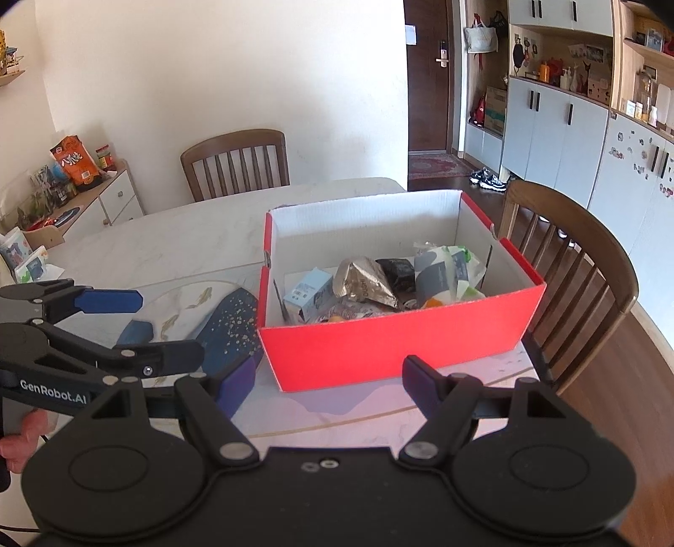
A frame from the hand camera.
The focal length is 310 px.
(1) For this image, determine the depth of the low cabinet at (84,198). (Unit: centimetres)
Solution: 90.1 centimetres
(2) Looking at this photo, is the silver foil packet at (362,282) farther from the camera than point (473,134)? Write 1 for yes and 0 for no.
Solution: 0
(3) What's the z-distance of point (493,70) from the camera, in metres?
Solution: 2.028 metres
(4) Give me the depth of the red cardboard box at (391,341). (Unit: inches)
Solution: 10.9 inches
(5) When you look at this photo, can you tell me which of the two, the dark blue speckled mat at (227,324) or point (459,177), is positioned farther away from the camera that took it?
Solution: point (459,177)
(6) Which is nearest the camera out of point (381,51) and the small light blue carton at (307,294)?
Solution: the small light blue carton at (307,294)
